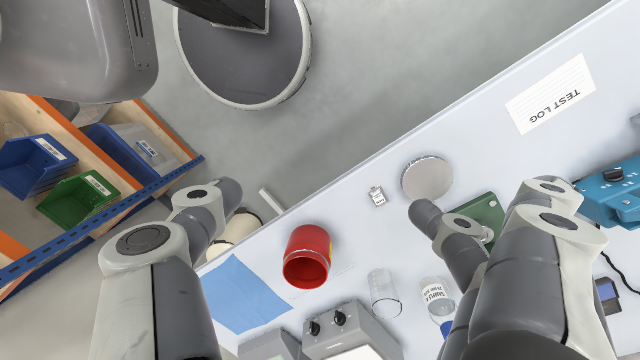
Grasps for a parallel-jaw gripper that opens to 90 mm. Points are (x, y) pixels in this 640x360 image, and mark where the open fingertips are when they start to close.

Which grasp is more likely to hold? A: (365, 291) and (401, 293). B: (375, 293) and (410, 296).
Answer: A

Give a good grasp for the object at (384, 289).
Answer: [[366, 294], [397, 286]]

